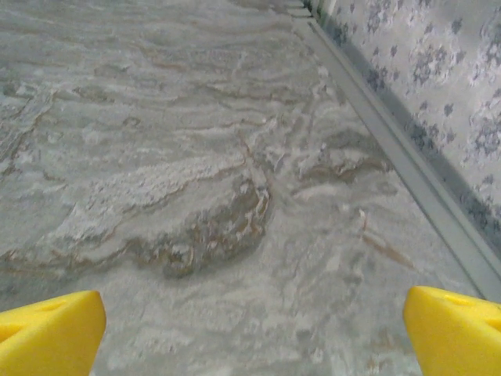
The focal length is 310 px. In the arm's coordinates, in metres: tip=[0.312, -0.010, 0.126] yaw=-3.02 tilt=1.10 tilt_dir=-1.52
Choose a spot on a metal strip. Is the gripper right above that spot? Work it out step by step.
Metal strip: pixel (475, 254)
Spot straight below the gripper: (229, 360)
Error right in the picture ≈ 0.215 m
Error up in the picture ≈ 0.084 m
Picture right, in the arm's axes = (cos(yaw), sin(yaw)) = (cos(-3.02), sin(-3.02)) = (-0.993, -0.121)
Picture up, in the arm's axes = (-sin(yaw), cos(yaw)) = (0.121, -0.993)
Move = error right × picture right + error up × picture up = 0.215 × (-0.993, -0.121) + 0.084 × (0.121, -0.993) = (-0.203, -0.109) m
New position = tip + move = (0.312, -0.010) + (-0.203, -0.109) = (0.109, -0.119) m
Distance to move = √((-0.203)² + (-0.109)²) = 0.230 m
Lined up (within 0.02 m)? 0.230 ≥ 0.02, so no
